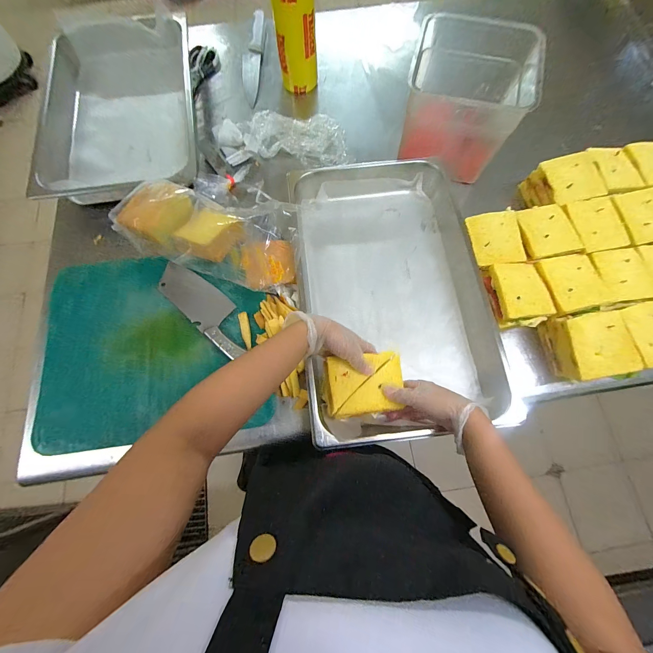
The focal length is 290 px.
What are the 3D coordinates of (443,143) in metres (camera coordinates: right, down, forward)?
(0.240, -0.375, 0.586)

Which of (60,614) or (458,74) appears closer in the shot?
(60,614)

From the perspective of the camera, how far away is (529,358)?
53.9 centimetres

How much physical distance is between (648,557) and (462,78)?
1.952m

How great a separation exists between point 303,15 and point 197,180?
41.7cm

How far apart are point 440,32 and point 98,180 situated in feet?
2.588

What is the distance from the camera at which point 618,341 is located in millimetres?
460

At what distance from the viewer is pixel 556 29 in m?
0.931

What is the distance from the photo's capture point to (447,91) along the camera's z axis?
0.665 meters

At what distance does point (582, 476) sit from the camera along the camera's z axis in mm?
1358

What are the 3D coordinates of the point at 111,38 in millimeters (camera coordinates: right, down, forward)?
(-545, -730, 723)

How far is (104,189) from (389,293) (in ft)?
2.141

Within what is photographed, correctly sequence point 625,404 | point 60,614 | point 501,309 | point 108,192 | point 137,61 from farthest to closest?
1. point 625,404
2. point 137,61
3. point 108,192
4. point 501,309
5. point 60,614

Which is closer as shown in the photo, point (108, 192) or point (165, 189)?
point (165, 189)

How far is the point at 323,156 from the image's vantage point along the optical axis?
0.654m

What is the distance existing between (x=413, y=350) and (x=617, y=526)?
1.595m

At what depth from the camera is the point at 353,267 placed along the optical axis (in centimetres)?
58.7

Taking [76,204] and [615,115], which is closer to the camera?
[76,204]

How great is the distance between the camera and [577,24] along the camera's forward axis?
918 mm

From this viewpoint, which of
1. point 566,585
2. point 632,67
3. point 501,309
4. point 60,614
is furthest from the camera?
point 632,67

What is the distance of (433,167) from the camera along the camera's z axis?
0.576 meters

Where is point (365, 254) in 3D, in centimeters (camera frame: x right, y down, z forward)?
(8.2, -15.1, 60.1)
